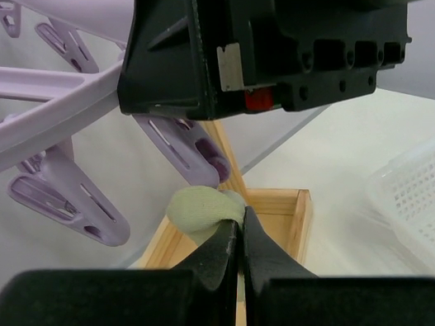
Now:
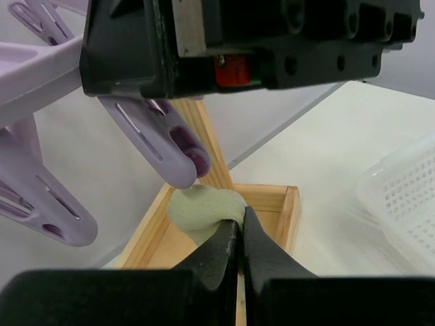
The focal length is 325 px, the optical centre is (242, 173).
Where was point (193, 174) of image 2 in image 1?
[217, 180]
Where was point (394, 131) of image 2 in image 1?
[403, 133]
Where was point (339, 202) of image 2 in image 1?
[350, 204]
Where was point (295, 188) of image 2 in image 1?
[307, 191]
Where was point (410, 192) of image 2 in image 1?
[419, 192]
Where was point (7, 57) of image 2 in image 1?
[61, 85]
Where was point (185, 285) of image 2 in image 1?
on the gripper
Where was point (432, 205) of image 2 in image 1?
out of view
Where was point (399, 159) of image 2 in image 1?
[408, 161]
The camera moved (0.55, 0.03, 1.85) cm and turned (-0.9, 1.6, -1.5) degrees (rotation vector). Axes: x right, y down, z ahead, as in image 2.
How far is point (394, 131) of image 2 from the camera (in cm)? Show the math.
Match in image 1: (403, 133)
Lens distortion: small
With the camera's turn undone = (403, 133) rotated by (0.9, -1.6, 1.5) degrees = (393, 132)
Shift in x = 393 - 394 = -1 px, too small to triangulate
Depth by eye ≈ 60.3 cm
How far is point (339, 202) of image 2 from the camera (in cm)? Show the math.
Match in image 1: (350, 204)
Lens distortion: small
With the camera's turn undone = (350, 204) rotated by (0.9, -1.6, 1.5) degrees = (339, 201)
Shift in y = 201 - 202 = -1 px, too small to triangulate
Depth by eye ≈ 51.2 cm
